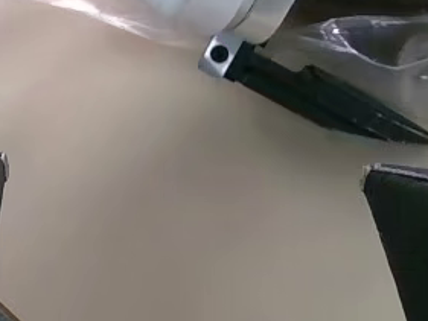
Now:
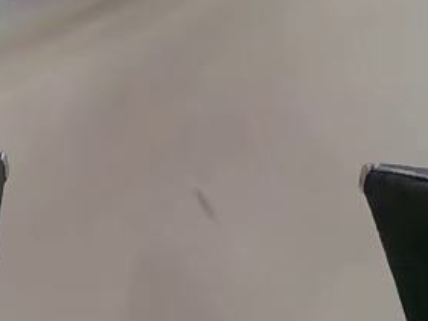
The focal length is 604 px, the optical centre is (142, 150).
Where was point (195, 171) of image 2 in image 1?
hidden
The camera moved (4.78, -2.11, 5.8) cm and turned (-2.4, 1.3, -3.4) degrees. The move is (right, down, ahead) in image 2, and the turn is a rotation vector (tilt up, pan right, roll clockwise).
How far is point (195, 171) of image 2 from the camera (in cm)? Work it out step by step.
Match in image 1: hidden, so can't triangulate
Depth ≈ 16.4 cm
